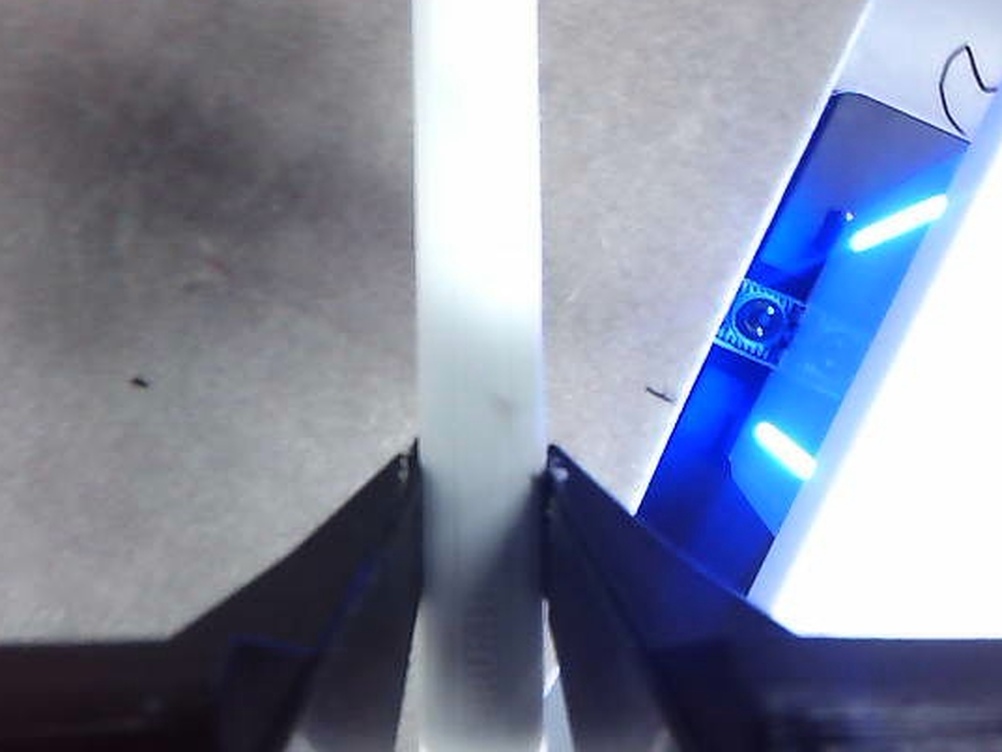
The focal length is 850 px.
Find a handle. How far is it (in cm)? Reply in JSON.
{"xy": [477, 229], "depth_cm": 11.7}
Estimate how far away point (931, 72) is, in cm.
101.8
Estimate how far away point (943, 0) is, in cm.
102.2
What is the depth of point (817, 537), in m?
0.25
